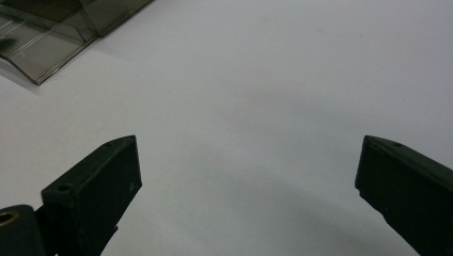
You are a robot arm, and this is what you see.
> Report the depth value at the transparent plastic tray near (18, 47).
25.6 cm
